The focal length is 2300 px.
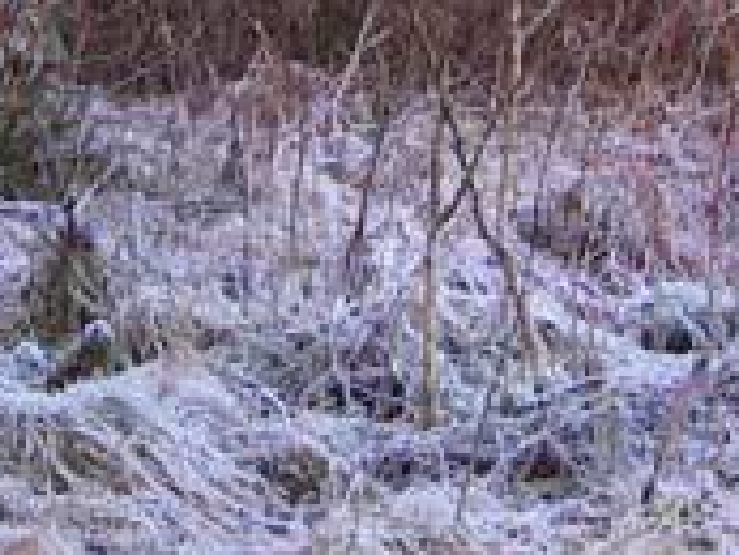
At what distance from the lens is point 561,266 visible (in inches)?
216

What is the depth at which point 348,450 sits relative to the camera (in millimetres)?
4268

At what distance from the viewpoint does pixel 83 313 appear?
187 inches

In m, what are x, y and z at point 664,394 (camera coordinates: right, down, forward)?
(0.56, 0.22, 4.50)

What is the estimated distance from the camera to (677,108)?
6.75m

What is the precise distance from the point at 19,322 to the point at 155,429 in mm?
730

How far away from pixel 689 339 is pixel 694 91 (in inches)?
82.8

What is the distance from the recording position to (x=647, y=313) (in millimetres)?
5083

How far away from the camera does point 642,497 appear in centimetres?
405

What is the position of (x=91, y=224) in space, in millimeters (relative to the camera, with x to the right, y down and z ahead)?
(-653, -125, 5355)

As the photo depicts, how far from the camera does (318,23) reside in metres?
8.15

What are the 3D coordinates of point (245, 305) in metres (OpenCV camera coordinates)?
(-0.27, 0.06, 4.94)

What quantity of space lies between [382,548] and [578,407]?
78 centimetres

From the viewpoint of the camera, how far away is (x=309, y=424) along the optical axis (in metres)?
4.36

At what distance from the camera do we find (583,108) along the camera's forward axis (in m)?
6.69
